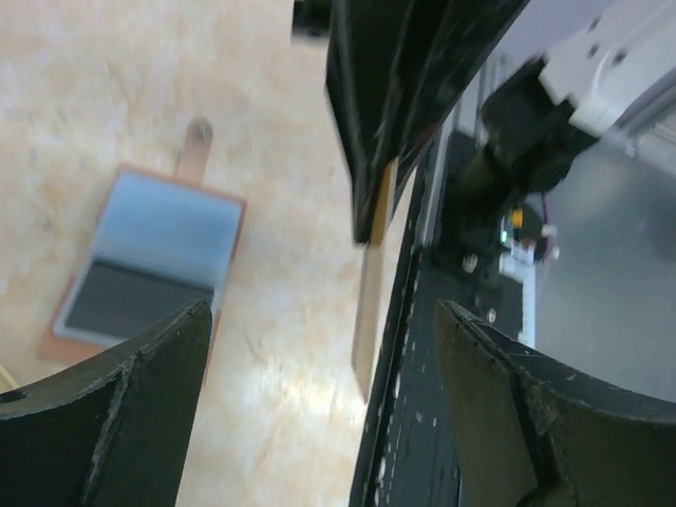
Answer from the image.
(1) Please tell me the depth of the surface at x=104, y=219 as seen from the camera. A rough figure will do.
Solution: 32 centimeters.
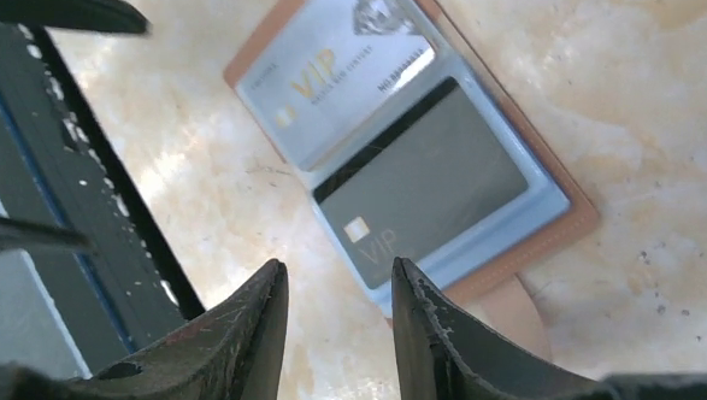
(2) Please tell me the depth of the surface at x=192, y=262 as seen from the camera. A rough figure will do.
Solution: 31 centimeters.
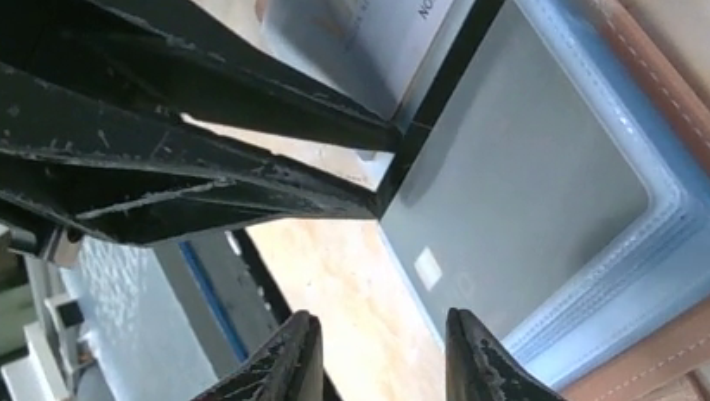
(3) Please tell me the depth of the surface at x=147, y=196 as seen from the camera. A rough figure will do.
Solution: 19 centimeters.
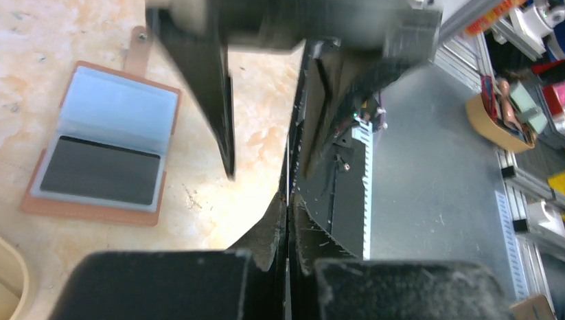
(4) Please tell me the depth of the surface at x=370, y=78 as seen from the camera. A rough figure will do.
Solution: 13 centimeters.
